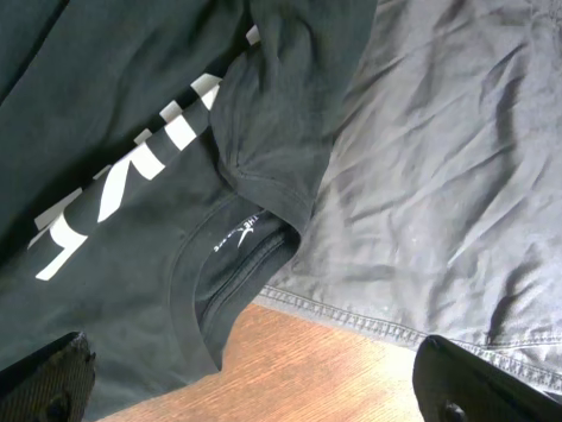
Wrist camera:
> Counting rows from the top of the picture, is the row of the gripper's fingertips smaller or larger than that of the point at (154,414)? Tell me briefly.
The row number is smaller for the gripper's fingertips.
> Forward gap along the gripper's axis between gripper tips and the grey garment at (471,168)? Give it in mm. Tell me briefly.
215 mm more.
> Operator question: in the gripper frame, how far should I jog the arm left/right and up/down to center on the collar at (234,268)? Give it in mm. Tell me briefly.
Move the gripper 16 mm left and 95 mm down.
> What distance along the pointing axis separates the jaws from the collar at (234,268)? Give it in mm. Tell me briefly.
187 mm or so.
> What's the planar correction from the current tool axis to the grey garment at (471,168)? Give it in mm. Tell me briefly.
Shift 168 mm right and 21 mm down.
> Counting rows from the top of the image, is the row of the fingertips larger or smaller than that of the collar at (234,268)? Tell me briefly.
The row number is larger for the fingertips.
